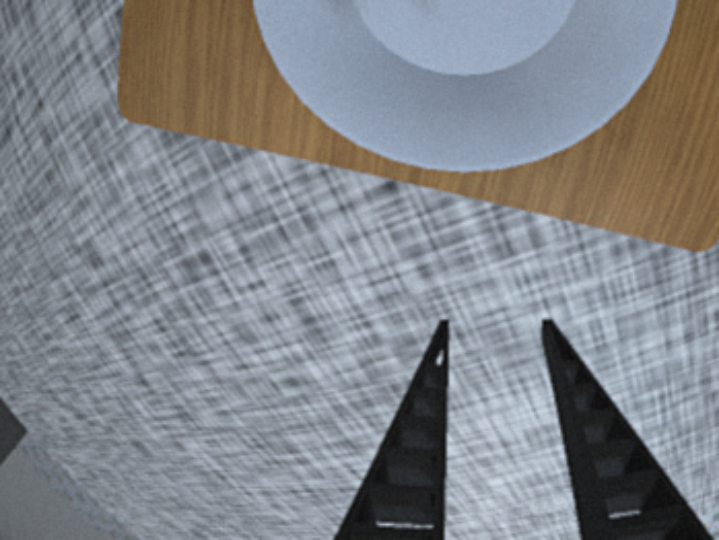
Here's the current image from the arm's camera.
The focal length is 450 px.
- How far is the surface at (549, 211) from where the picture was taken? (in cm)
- 17.0 cm
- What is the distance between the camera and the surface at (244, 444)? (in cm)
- 30.7 cm
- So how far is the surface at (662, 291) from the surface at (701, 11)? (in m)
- 0.129 m
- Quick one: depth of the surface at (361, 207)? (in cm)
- 19.1 cm
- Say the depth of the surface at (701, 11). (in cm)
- 11.2 cm
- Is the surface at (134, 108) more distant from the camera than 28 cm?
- no
